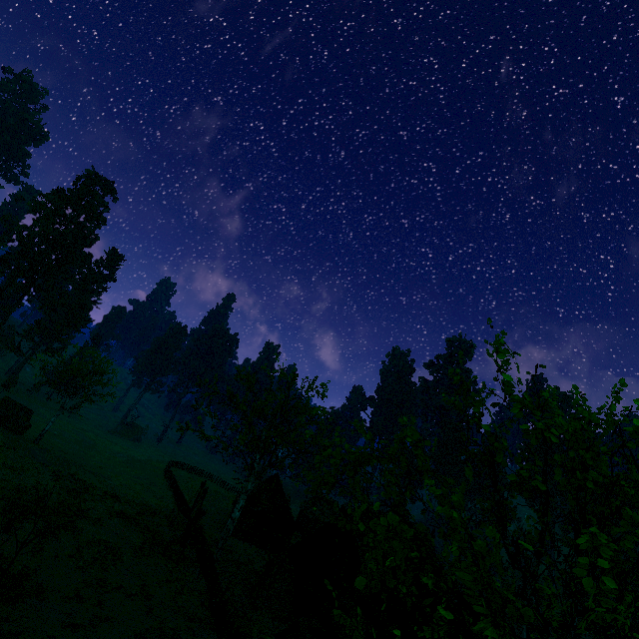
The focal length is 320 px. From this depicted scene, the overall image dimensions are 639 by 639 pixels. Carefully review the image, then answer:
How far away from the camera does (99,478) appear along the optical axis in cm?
3272

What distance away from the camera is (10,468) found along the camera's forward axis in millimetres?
24531

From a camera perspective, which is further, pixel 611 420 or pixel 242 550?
pixel 242 550

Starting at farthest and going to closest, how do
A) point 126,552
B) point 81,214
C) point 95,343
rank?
point 95,343, point 81,214, point 126,552

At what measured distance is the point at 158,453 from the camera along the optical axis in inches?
2734

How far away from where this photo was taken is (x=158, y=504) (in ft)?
110

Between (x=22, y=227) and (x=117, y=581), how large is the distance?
2575 inches

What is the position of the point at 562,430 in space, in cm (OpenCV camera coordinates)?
(455, 209, 598)

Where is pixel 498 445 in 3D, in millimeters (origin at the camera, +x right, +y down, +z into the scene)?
(3666, 2583, 6535)

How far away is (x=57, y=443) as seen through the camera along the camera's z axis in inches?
1586

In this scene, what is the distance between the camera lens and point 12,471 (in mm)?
24219

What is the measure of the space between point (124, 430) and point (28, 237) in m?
42.8

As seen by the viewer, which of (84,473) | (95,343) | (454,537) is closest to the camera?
(454,537)

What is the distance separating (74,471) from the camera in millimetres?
31156

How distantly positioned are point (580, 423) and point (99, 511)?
32.3 m

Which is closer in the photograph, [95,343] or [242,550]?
[242,550]

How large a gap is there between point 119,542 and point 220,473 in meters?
60.9

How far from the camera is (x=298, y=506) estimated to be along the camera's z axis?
77.8 meters

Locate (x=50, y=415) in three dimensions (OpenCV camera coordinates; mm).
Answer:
(-47347, 16953, 56219)

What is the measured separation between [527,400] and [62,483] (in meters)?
35.3

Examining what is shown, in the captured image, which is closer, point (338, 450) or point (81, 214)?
point (338, 450)

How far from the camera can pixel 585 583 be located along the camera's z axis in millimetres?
3883

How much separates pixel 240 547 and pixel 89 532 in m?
20.4
